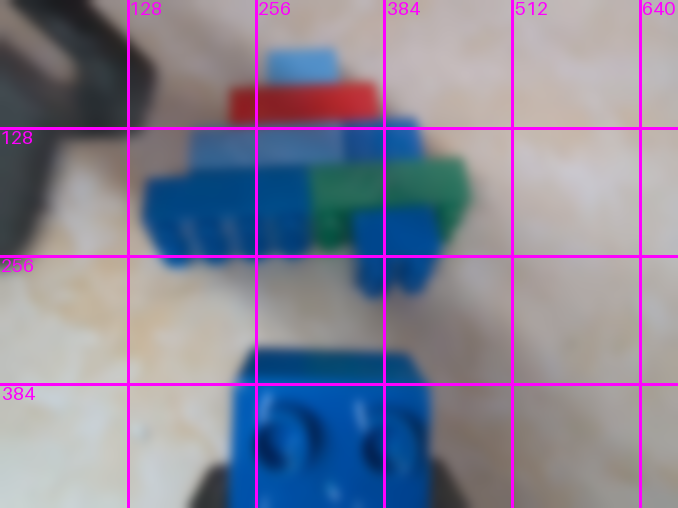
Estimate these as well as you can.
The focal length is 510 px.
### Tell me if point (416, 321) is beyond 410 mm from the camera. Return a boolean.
false

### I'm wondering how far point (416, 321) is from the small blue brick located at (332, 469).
about 133 mm

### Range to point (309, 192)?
about 199 mm

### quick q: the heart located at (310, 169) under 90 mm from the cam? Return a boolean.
false

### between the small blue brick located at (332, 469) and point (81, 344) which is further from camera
point (81, 344)

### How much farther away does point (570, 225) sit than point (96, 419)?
about 40 mm

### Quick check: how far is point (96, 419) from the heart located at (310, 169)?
about 120 mm

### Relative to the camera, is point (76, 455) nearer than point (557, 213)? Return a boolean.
true

